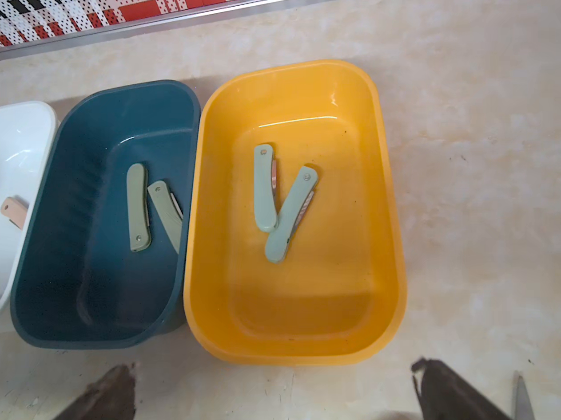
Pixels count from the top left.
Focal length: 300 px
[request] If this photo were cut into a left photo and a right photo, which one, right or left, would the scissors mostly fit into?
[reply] right
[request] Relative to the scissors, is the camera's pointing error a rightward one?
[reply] no
